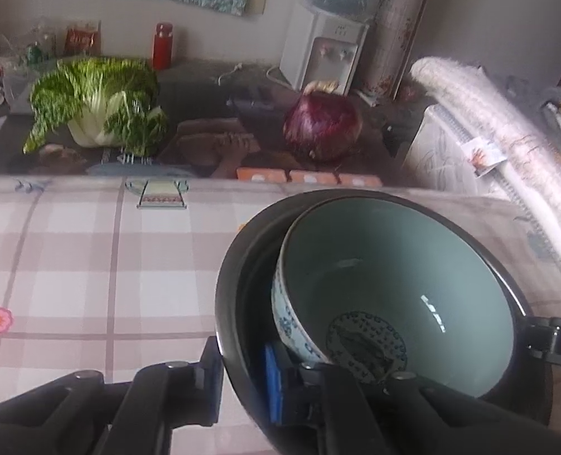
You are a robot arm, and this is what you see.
is the camera less than 100 mm away from the metal bowl located at x=241, y=292
(yes/no)
No.
I'm wondering how far the teal bowl located at x=397, y=298 is from the metal bowl located at x=241, y=292. Tell me briefly.
My estimate is 93 mm.
Estimate the camera's range to the counter located at x=18, y=270. Tell me briefly.
Approximately 245 mm.
